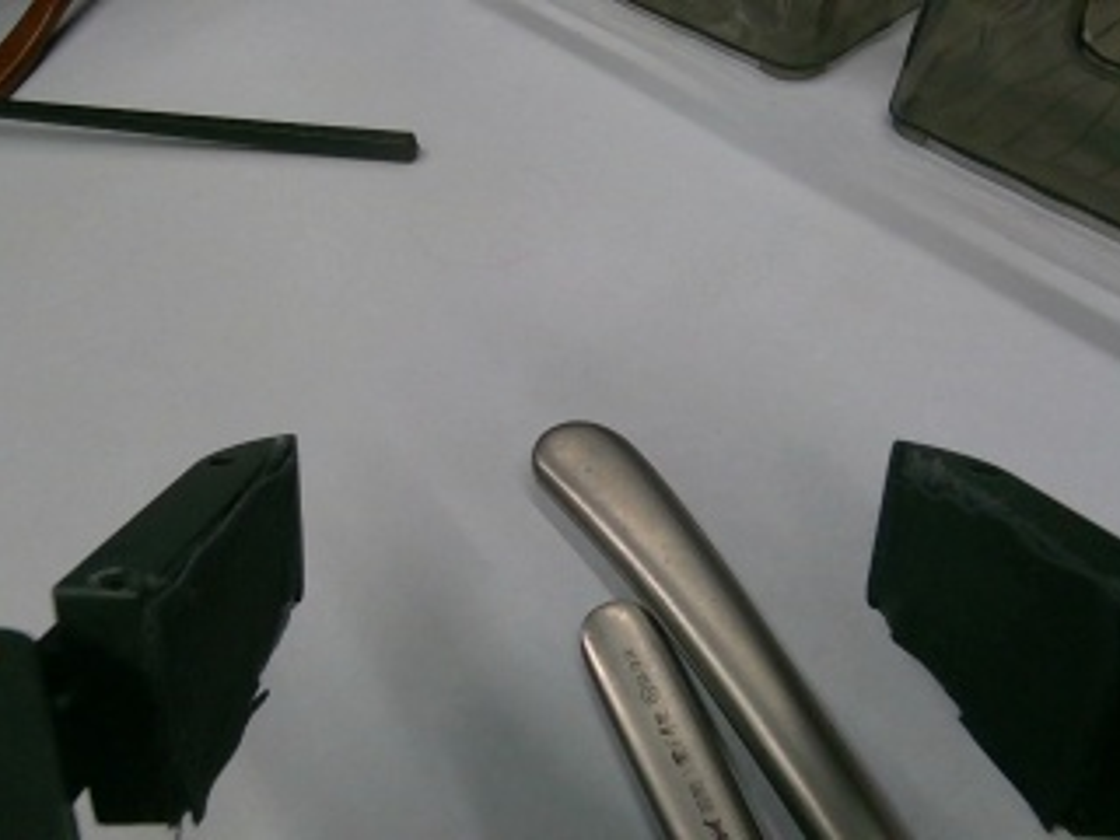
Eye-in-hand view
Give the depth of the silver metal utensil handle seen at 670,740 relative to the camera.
about 11.0 cm
